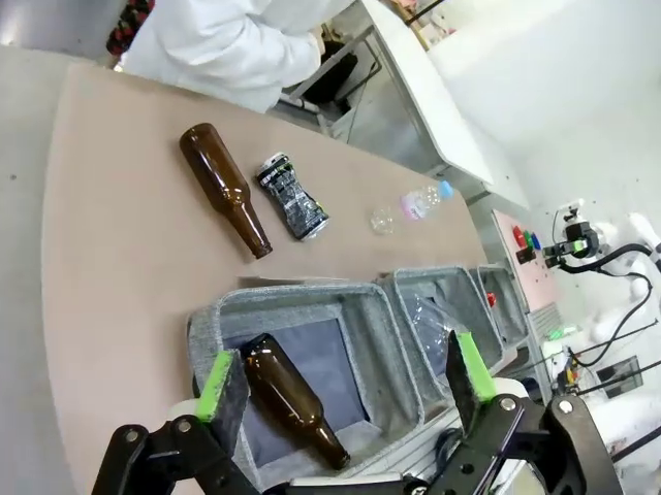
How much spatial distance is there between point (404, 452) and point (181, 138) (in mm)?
751

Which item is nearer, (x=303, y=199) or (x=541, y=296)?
(x=303, y=199)

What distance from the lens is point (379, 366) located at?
1.769 ft

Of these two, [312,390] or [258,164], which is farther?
[258,164]

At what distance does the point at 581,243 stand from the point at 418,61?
5.023 ft

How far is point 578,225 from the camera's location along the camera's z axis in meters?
0.810

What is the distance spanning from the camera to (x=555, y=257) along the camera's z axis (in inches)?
33.20

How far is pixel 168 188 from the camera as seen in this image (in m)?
0.442

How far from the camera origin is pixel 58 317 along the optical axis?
0.958 ft

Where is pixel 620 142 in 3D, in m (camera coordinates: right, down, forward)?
(2.400, -0.916, 2.357)

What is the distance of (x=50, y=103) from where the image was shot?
1.090m

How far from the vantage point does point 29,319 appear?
803 mm

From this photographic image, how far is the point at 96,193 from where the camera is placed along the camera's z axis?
1.202 feet

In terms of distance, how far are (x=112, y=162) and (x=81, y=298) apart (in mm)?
175

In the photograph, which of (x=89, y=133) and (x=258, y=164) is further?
(x=258, y=164)

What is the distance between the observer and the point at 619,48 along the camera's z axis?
1789mm

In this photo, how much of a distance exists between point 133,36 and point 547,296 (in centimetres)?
264.2

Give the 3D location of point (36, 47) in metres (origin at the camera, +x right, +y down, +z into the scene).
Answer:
(-1.337, -0.933, 1.128)

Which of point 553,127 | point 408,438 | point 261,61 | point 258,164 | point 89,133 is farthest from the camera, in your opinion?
point 553,127

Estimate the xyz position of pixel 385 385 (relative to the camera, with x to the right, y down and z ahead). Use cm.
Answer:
(8.1, 19.6, 53.0)

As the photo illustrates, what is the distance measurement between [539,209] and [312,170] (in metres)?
2.929

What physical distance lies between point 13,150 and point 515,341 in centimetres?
174.6

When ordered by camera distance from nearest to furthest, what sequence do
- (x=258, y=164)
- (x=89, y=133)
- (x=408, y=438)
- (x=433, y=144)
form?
(x=89, y=133) → (x=408, y=438) → (x=258, y=164) → (x=433, y=144)
